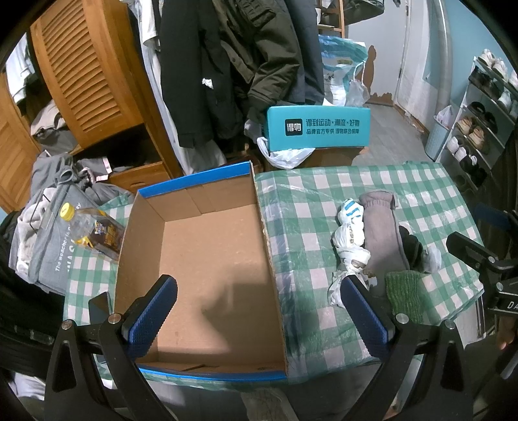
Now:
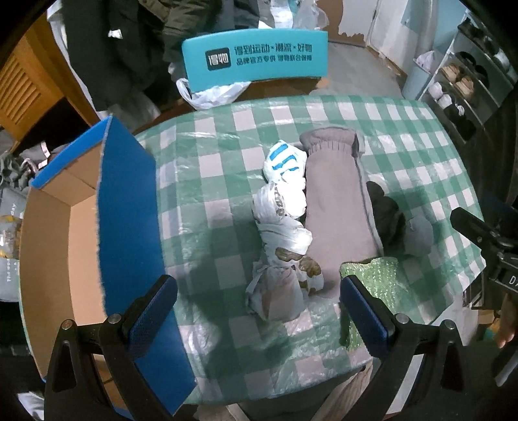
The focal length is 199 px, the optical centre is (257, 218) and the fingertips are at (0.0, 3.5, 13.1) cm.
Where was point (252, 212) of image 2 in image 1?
[331, 242]
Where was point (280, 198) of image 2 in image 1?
[352, 232]
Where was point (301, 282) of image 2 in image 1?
[365, 281]
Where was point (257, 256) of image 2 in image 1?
[336, 269]
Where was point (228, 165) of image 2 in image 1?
[313, 212]
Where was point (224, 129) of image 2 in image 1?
[309, 186]
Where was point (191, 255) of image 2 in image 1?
[295, 266]
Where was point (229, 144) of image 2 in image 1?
[313, 197]
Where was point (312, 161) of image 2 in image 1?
[368, 212]
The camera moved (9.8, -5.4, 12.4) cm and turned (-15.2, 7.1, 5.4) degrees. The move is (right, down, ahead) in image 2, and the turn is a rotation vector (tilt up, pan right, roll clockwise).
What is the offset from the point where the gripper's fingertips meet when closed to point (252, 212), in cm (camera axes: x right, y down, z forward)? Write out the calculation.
Match in image 1: (331, 242)
Lens distortion: too large to triangulate
Depth ≈ 24.1 cm
Right of the camera = (x - centre x) × depth / focal length = (252 - 257) × 24.1 / 199 = -0.6 cm
Down from the camera = (y - centre y) × depth / focal length = (212 - 218) × 24.1 / 199 = -0.7 cm
From the fingertips = (right, down, depth) - fingertips = (-0.6, -0.7, 24.1) - (0.0, 3.5, 13.1) = (-0.6, -4.2, 11.0) cm
Is that point where the fingertips would close? no
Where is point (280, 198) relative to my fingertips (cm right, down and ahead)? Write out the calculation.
Match in image 1: (352, 232)
Lens distortion: too large to triangulate
Depth ≈ 20.6 cm
Right of the camera = (x - centre x) × depth / focal length = (280 - 257) × 20.6 / 199 = 2.4 cm
Down from the camera = (y - centre y) × depth / focal length = (198 - 218) × 20.6 / 199 = -2.1 cm
From the fingertips = (right, down, depth) - fingertips = (2.4, -2.1, 20.6) - (0.0, 3.5, 13.1) = (2.4, -5.6, 7.5) cm
Is that point where the fingertips would close? no
